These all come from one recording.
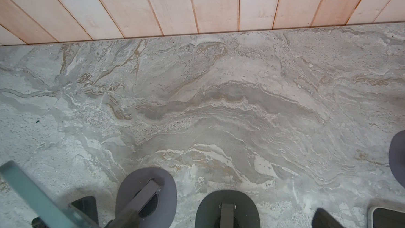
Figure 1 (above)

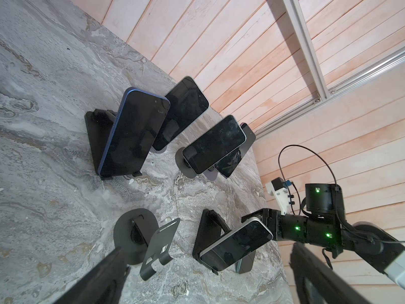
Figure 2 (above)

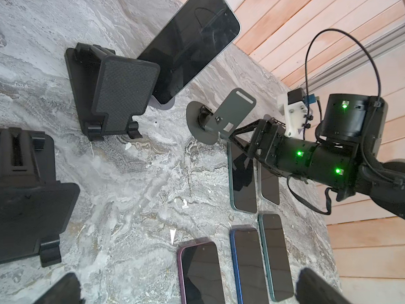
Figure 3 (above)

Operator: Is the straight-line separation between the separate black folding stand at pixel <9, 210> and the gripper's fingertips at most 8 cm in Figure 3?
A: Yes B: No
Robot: B
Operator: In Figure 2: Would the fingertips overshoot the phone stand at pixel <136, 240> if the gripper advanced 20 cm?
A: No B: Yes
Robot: B
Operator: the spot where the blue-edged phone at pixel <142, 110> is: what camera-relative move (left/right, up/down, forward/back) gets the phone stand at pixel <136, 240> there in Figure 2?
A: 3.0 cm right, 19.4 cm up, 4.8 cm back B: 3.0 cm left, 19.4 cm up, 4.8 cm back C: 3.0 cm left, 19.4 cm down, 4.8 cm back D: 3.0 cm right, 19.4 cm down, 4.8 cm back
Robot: A
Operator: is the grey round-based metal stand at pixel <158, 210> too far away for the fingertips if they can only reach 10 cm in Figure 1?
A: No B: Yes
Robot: B
